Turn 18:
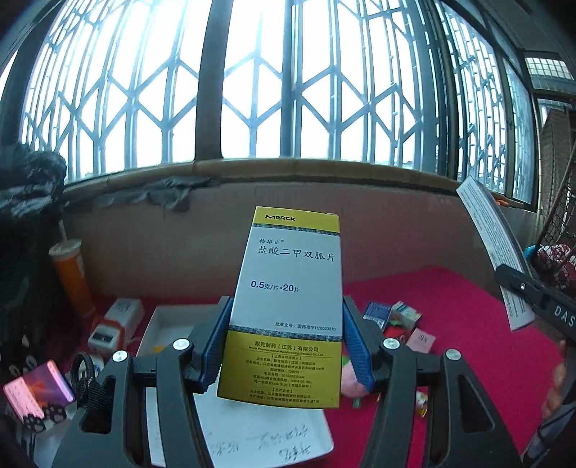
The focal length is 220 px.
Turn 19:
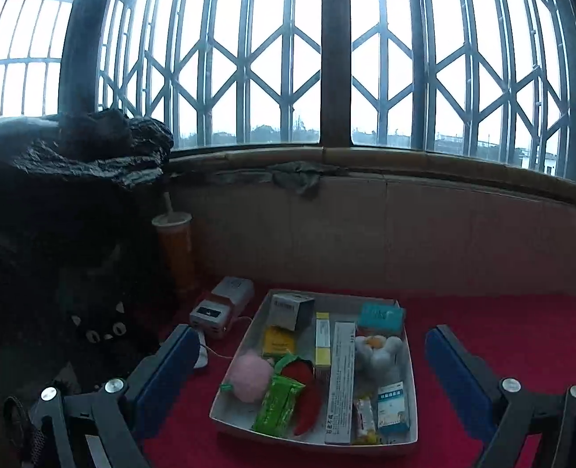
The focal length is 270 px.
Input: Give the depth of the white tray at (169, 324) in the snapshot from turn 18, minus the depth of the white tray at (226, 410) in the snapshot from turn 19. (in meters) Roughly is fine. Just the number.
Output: 0.08
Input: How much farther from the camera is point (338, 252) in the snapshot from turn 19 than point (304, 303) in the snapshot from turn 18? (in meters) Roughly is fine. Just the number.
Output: 0.49
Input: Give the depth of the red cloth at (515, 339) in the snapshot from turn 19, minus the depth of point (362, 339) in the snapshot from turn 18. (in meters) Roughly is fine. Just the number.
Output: 0.30
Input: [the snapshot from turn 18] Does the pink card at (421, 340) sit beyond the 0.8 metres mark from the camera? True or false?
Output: false
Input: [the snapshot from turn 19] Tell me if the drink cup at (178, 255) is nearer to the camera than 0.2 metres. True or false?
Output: false
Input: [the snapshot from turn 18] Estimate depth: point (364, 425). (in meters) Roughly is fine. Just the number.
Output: 0.21
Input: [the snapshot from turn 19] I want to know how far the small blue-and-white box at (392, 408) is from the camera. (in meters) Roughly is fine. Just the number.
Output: 0.28
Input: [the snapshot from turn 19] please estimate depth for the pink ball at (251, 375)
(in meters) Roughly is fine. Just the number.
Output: 0.33
